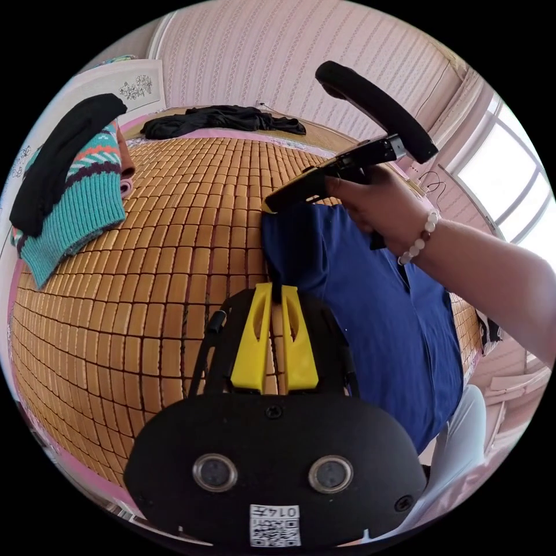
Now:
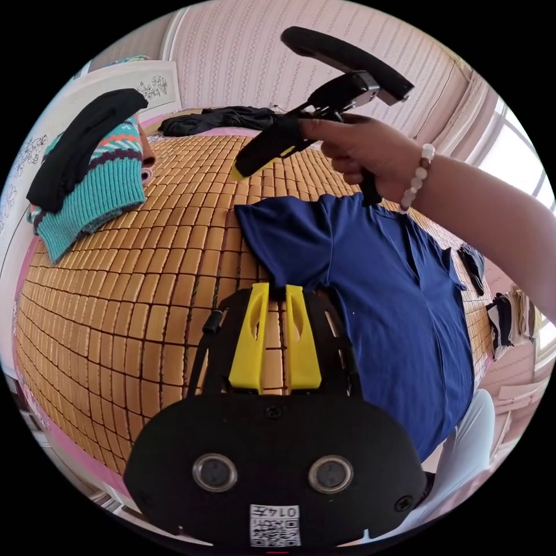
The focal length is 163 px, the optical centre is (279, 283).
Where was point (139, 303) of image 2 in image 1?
[130, 336]
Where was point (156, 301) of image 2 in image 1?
[147, 334]
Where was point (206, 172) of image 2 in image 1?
[189, 182]
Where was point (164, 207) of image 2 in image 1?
[146, 224]
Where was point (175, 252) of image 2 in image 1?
[161, 278]
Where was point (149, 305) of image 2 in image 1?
[140, 338]
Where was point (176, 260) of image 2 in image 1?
[162, 288]
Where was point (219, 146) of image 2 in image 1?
[203, 150]
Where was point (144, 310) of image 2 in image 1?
[136, 343]
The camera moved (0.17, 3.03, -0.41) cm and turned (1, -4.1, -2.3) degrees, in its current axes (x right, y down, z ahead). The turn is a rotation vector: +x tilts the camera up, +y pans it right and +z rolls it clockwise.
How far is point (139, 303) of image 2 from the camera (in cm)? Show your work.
Match in image 1: (130, 336)
Lens distortion: too large to triangulate
Estimated depth ~ 14.0 cm
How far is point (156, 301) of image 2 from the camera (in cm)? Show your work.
Match in image 1: (147, 334)
Lens distortion: too large to triangulate
Estimated depth ~ 14.5 cm
